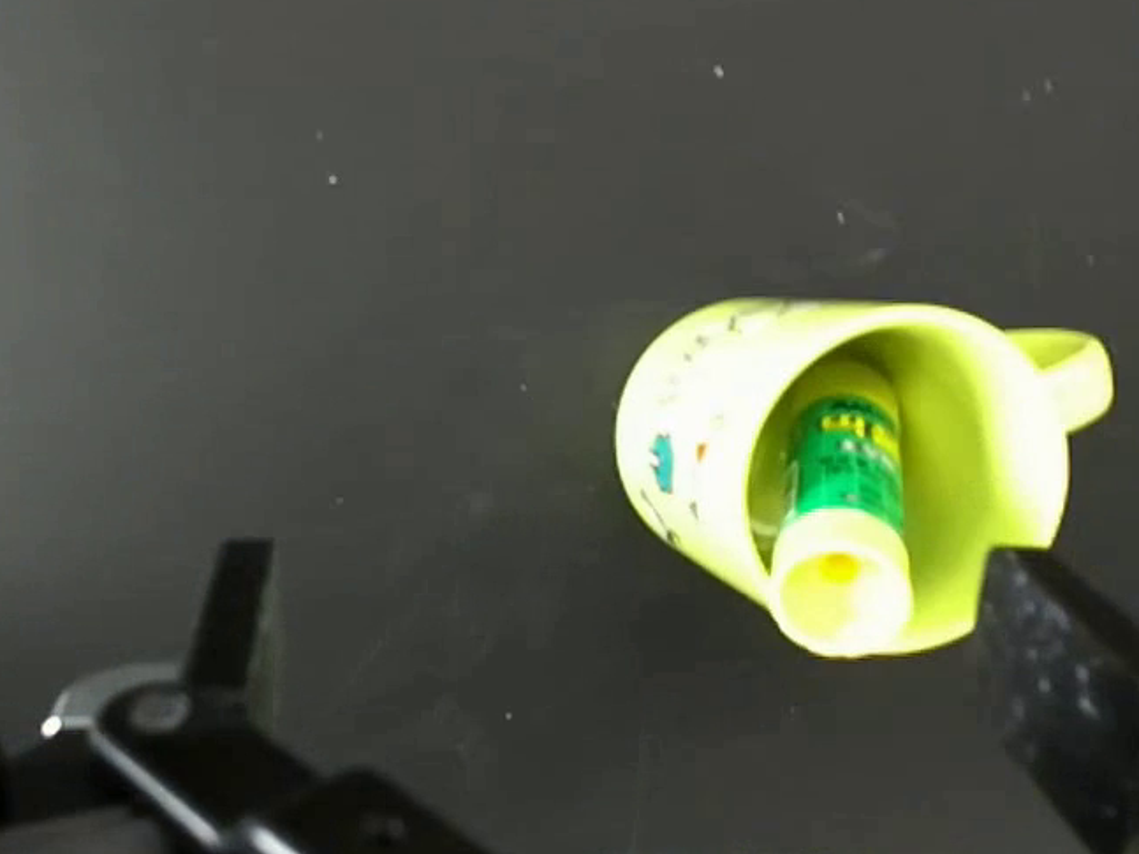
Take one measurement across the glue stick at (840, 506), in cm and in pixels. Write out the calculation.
Physical size ≈ 2.8 cm
Edges: (785, 510), (902, 502)
Size in the image = √((902 - 785)² + (510 - 502)²) = 117 px
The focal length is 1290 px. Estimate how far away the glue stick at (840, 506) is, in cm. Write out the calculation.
Depth = focal length · physical size / size in the image = 1290 · 2.8 / 117 = 30.9 cm
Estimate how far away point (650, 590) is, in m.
0.410
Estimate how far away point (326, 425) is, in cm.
38.8
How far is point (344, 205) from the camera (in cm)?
37.9
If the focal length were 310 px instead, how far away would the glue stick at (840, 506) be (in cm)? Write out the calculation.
Depth = focal length · physical size / size in the image = 310 · 2.8 / 117 = 7.4 cm
